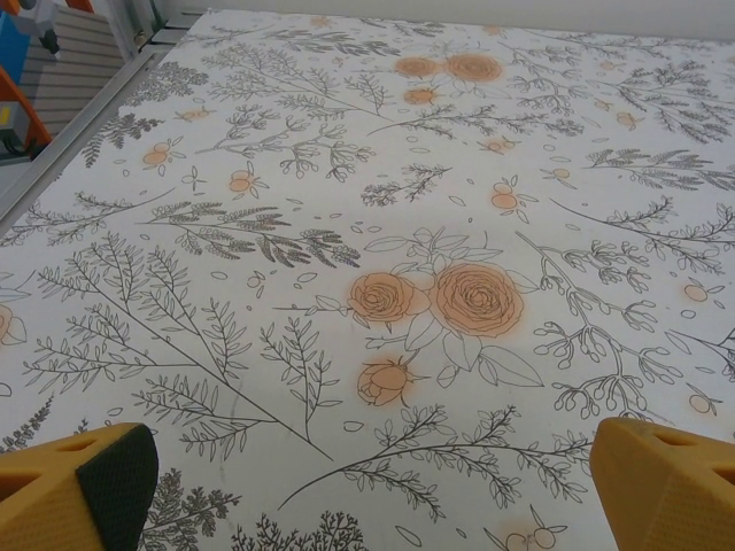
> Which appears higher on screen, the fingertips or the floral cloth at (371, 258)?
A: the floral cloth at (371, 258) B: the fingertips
A
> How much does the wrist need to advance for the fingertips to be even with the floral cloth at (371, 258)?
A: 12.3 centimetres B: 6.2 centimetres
A
